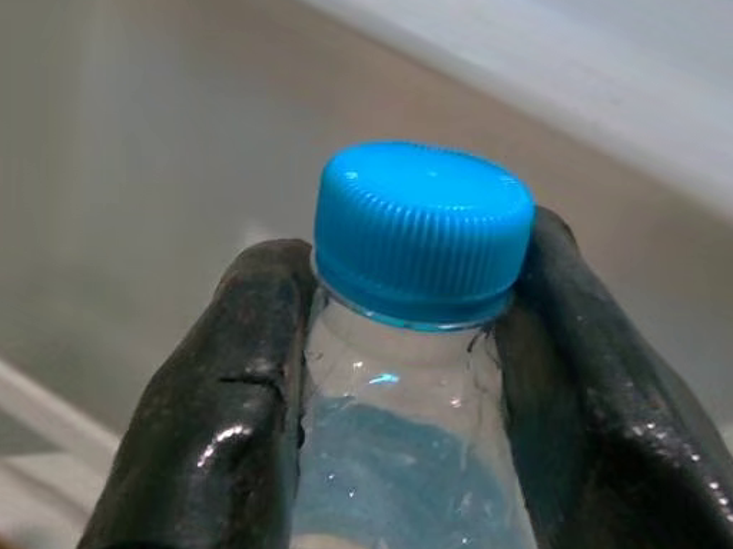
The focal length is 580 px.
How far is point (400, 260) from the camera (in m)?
0.069
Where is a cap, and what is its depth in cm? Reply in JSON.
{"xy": [425, 229], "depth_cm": 6.8}
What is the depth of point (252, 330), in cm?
6.6
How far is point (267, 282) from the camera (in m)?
0.073
